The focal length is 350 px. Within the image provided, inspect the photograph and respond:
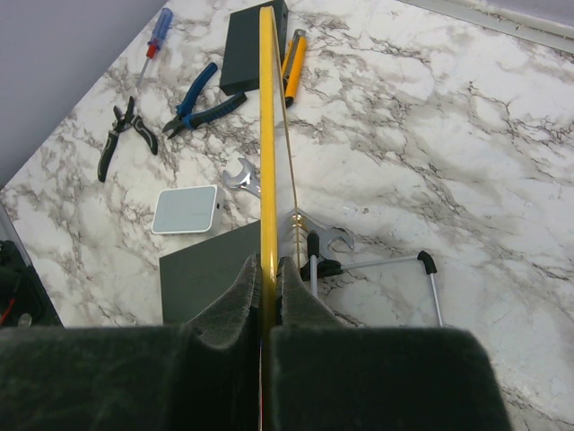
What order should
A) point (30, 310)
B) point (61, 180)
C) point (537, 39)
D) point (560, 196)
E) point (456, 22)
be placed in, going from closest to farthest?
point (560, 196) → point (537, 39) → point (456, 22) → point (30, 310) → point (61, 180)

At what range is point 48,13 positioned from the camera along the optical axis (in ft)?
2.15

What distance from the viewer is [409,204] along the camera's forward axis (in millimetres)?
408

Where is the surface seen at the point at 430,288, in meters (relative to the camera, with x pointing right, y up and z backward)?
(0.148, -0.074, -0.369)

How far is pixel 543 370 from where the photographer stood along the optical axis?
0.31 meters

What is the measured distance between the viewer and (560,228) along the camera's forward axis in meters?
0.34

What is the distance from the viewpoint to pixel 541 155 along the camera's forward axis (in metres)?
0.37

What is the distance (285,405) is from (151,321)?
0.51 m

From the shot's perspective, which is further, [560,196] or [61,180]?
[61,180]

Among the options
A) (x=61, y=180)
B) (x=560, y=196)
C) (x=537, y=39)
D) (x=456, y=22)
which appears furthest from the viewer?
(x=61, y=180)

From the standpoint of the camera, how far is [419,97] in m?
0.45

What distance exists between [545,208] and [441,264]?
4.61 inches

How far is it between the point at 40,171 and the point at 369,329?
2.770 ft

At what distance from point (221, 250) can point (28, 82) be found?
1.924 ft

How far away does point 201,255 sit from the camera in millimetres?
457

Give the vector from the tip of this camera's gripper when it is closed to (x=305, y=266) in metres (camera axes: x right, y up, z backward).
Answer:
(0.024, -0.038, -0.274)

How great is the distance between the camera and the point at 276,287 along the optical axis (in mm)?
110

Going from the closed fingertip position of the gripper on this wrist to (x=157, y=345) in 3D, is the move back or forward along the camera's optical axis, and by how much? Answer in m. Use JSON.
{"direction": "back", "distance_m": 0.117}

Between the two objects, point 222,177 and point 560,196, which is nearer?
point 560,196

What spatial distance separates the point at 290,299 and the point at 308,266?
327mm

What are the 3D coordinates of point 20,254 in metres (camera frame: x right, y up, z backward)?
(-0.489, -0.066, -0.629)

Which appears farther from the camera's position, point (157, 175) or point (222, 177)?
point (157, 175)

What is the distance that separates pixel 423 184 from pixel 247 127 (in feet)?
0.90

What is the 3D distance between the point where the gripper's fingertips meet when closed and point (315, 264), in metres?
0.27

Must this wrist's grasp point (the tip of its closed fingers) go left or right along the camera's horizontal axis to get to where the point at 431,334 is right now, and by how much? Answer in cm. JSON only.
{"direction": "right", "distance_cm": 1.9}

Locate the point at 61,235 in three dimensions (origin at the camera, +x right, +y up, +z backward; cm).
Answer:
(-40.1, -3.1, -61.1)

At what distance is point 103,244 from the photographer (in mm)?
566
